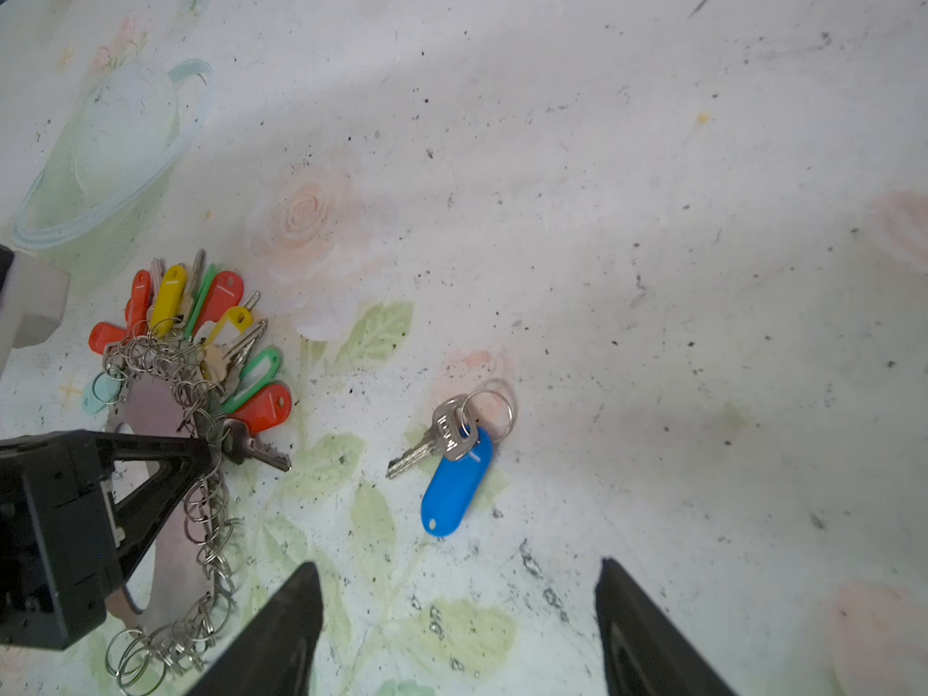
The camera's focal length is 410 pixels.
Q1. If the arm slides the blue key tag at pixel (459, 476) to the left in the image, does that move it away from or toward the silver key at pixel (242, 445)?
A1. toward

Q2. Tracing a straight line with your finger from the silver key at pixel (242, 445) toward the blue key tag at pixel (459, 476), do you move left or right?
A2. right

